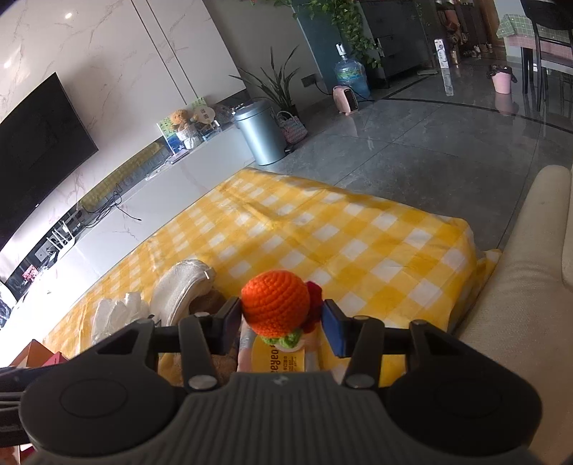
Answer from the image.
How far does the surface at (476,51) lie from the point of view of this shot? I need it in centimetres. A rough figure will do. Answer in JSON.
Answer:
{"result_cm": 263}
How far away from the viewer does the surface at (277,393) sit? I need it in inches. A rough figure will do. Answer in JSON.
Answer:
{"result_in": 2}
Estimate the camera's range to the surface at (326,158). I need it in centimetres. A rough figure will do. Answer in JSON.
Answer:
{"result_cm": 144}
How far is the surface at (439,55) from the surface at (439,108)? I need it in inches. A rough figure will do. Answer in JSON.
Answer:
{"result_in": 70}
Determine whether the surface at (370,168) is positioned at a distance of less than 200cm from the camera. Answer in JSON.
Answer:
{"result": true}
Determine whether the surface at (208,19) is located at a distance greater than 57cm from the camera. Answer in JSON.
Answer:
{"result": true}
